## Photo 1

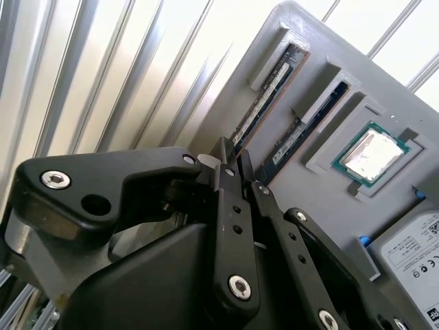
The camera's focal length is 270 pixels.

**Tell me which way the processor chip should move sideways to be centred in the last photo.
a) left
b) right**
a

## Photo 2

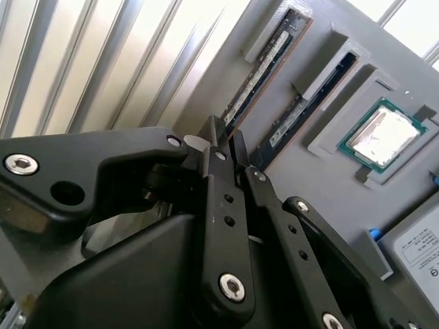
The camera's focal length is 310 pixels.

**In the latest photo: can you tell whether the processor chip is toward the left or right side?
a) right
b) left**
a

